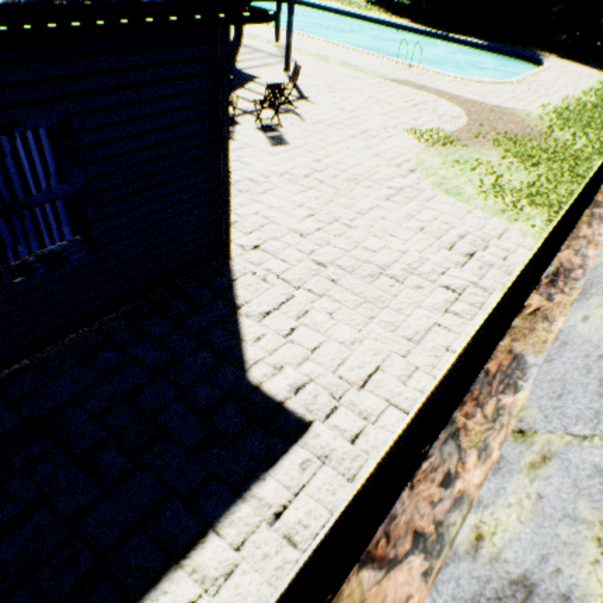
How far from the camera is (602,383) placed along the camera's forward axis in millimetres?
893

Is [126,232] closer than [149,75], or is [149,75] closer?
[149,75]

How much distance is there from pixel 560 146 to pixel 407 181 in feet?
20.9

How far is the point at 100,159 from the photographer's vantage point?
491 cm

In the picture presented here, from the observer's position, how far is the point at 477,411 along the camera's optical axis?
1185 mm

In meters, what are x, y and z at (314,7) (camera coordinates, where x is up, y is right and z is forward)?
(20.41, 0.99, 31.76)

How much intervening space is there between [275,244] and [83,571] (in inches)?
209

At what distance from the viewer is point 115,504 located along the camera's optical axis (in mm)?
4114

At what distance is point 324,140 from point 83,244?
783 cm

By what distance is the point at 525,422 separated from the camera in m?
0.89

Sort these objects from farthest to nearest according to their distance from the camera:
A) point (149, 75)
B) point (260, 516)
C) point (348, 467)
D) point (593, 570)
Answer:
point (149, 75)
point (348, 467)
point (260, 516)
point (593, 570)

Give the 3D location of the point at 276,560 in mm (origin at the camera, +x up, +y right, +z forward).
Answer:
(-2251, -208, 3851)

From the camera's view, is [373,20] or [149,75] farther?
[373,20]

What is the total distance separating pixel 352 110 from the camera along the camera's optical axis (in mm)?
13961

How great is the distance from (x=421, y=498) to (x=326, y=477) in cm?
375

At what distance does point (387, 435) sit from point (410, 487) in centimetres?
414

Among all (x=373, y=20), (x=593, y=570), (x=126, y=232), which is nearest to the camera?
(x=593, y=570)

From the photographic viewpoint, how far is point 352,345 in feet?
19.6

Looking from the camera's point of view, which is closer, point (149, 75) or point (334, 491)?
point (334, 491)

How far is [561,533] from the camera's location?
64 centimetres

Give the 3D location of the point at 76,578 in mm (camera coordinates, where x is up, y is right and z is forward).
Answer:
(-2240, -1811, 3633)

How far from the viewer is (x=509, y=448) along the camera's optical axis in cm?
84

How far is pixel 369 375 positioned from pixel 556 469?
4.91 metres
